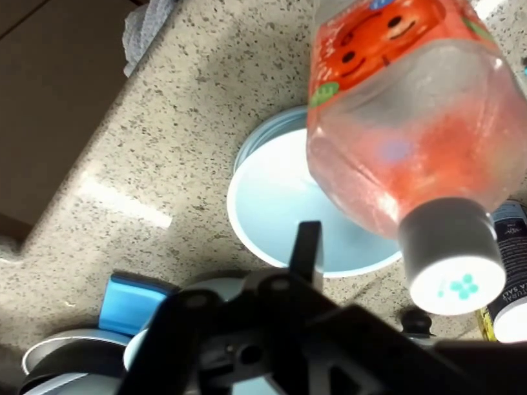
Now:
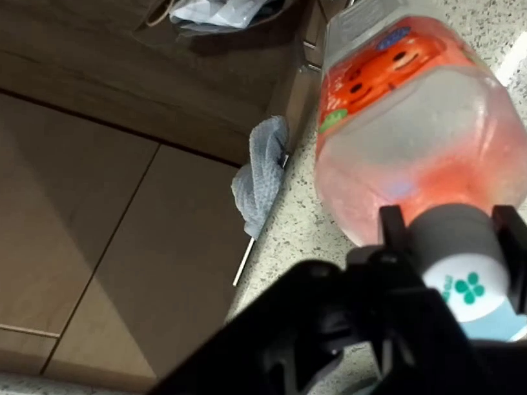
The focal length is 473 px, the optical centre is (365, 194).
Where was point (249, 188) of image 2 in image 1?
[140, 24]
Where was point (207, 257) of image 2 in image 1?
[100, 106]
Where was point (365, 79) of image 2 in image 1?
moved
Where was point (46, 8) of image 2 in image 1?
out of view
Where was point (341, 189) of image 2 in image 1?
moved
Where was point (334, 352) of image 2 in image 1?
on the gripper
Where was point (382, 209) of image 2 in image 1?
moved
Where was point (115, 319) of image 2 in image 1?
out of view
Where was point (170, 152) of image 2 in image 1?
out of view
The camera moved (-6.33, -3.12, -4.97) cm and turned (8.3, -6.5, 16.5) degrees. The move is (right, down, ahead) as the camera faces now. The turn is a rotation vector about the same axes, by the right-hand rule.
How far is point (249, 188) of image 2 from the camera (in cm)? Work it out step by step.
In image 1: (140, 24)
Lens distortion: small
With the camera's turn undone = (140, 24) rotated by (-8.3, 6.5, -16.5) degrees = (182, 160)
Parallax in x = 182 - 249 = -67 px
Pixels from centre = 182 - 365 = -183 px
Depth = (focal length × move right - pixels from centre × move ahead) / parallax = (473 × (-6.33) - (-183) × (-4.97)) / (-67) = (-2994.09 - 909.51) / (-67) = -3903.6 / (-67) = 58.3 cm
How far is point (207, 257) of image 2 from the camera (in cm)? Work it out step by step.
In image 1: (100, 106)
Lens distortion: small
With the camera's turn undone = (100, 106) rotated by (-8.3, 6.5, -16.5) degrees = (164, 244)
Parallax in x = 164 - 207 = -43 px
Pixels from centre = 164 - 365 = -201 px
Depth = (focal length × move right - pixels from centre × move ahead) / parallax = (473 × (-6.33) - (-201) × (-4.97)) / (-43) = (-2994.09 - 998.97) / (-43) = -3993.06 / (-43) = 92.9 cm
